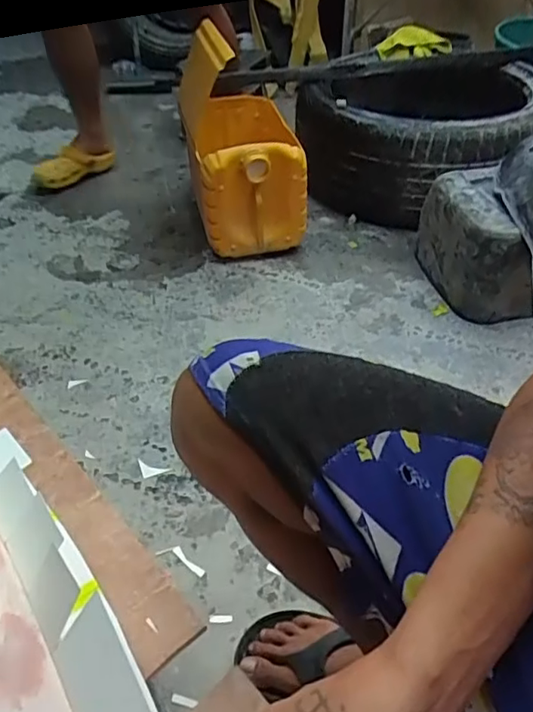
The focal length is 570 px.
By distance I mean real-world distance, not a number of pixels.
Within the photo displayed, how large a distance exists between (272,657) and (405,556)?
38.2 centimetres

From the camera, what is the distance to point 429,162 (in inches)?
49.25

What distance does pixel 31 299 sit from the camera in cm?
127.3

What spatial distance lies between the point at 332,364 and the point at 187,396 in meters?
0.11

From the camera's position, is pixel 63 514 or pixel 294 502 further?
pixel 63 514

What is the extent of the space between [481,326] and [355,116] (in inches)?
22.95

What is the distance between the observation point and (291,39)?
1.96 m

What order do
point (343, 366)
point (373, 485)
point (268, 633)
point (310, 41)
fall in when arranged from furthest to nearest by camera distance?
point (310, 41), point (268, 633), point (343, 366), point (373, 485)

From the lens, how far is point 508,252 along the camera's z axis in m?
1.05

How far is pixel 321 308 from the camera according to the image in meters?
1.19

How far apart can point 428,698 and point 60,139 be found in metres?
2.00

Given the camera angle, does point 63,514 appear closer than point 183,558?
Yes

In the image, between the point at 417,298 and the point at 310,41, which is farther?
the point at 310,41

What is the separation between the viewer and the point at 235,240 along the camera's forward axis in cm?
128.8

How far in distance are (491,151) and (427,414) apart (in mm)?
1053

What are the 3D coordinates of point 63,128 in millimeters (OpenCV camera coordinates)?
(-686, -770, 1916)

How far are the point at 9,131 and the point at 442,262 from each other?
5.323 ft

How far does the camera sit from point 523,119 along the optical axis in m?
1.28

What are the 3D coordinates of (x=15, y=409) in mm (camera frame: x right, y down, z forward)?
(-309, 66, 697)

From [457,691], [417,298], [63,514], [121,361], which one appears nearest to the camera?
[457,691]

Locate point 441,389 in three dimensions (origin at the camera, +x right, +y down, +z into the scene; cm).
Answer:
(13.6, 2.6, 44.2)

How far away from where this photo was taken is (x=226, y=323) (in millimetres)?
1183

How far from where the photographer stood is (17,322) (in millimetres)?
1207
